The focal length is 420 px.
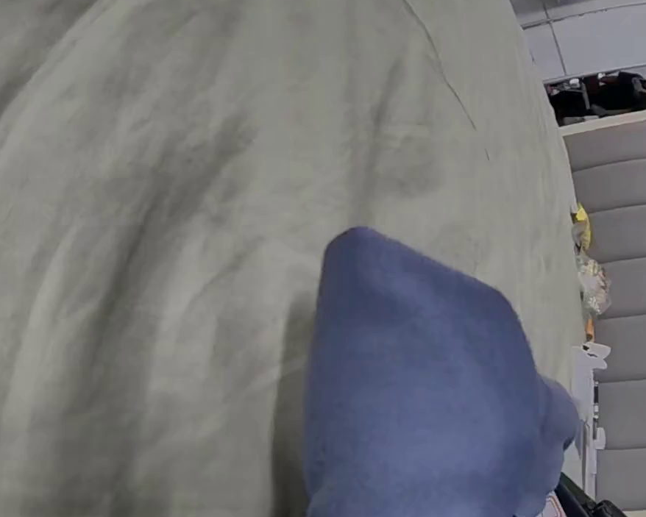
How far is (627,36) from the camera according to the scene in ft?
7.312

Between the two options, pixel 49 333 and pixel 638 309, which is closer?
pixel 49 333

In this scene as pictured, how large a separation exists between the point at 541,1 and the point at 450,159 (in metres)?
4.078

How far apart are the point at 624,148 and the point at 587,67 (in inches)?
72.73

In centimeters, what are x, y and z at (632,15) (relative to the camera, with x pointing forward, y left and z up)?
(233.6, -222.9, 205.8)

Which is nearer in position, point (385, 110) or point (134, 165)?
point (134, 165)

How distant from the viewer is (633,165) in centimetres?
94.8

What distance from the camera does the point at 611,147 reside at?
3.341 feet

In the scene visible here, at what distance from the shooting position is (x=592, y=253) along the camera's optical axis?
3.045 ft

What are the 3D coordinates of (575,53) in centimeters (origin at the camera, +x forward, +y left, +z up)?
(244.2, -170.0, 157.1)

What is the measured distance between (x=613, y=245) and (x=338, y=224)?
3.455 ft

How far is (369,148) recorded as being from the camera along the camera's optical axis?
0.550ft

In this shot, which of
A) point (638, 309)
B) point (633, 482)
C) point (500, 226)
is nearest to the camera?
point (500, 226)

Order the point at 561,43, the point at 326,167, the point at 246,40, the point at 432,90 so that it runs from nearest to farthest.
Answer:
the point at 246,40 < the point at 326,167 < the point at 432,90 < the point at 561,43

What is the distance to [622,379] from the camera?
75.1 centimetres

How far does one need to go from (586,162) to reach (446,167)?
3.565ft

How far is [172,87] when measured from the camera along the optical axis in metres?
0.092

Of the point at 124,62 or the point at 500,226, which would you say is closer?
the point at 124,62

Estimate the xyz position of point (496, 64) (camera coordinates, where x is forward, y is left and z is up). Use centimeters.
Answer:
(45.6, -19.8, 24.7)

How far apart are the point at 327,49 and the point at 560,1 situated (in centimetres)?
409.5

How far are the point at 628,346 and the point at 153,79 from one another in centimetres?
103.6

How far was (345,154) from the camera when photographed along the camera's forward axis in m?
0.151

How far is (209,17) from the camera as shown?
0.103 meters
